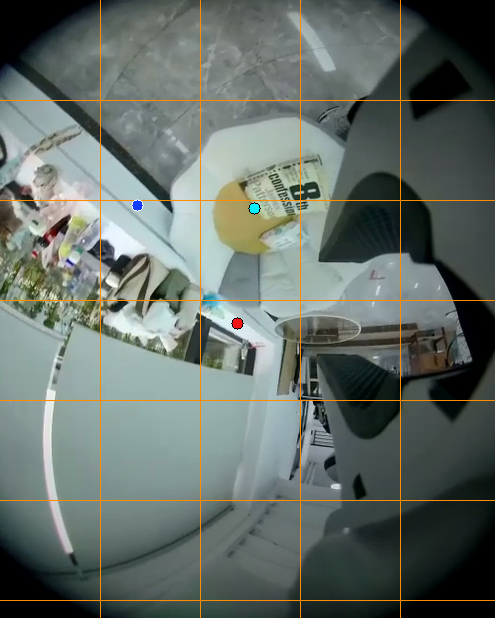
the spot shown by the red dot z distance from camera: 50.5 inches.
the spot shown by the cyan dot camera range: 20.6 inches.
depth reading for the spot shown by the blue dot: 21.1 inches.
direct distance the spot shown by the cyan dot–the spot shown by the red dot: 36.5 inches.
